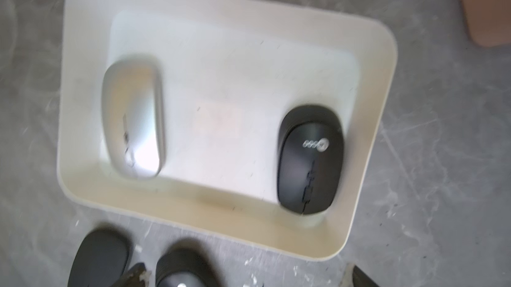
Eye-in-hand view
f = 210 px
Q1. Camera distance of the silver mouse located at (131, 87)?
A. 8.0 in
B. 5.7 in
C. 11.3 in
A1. A

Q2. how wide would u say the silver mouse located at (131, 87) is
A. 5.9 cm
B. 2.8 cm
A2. A

